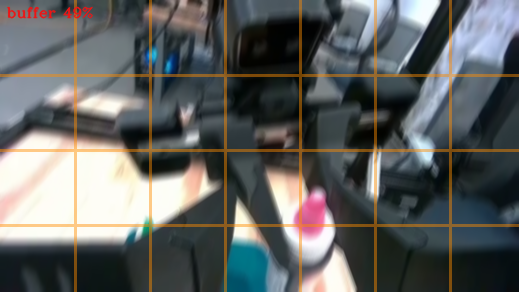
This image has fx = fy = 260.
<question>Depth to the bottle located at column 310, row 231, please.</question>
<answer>4.8 inches.</answer>
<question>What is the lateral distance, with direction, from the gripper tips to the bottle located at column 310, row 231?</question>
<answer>Right 0.5 inches.</answer>
